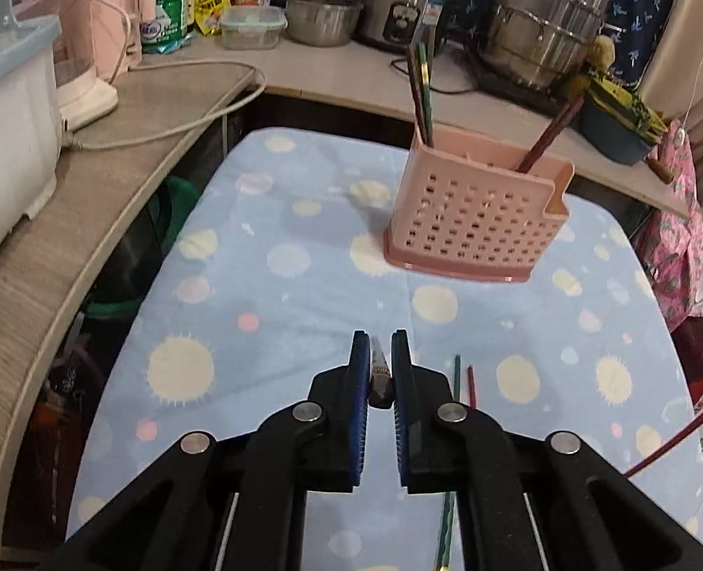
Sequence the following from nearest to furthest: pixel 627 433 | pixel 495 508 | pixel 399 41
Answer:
1. pixel 495 508
2. pixel 627 433
3. pixel 399 41

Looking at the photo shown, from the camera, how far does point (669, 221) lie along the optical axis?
0.719 metres

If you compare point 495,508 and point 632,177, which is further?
point 632,177

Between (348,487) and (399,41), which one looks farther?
(399,41)

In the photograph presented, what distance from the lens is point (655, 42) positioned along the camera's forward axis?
0.649 meters

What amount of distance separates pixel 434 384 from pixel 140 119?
0.487 meters

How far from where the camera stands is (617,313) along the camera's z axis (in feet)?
1.322

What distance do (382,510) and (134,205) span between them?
34.9cm

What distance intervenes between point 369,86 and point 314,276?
1.417ft

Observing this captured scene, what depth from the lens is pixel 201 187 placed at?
0.702 m

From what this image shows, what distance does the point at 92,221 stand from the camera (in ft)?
0.929

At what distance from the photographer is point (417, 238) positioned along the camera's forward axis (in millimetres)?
368

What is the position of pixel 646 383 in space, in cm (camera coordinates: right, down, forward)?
(36.3, 13.7, 33.9)

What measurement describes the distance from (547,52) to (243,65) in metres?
0.630

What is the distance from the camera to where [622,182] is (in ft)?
2.002

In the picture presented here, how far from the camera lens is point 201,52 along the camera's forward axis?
60.7 centimetres

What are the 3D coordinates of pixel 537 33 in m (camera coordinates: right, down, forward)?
(0.387, -0.526, 0.562)

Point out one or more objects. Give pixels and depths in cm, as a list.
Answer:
- brown chopstick (379,378): 11.5 cm
- pink perforated basket (475,222): 34.2 cm
- green chopstick (446,532): 23.5 cm
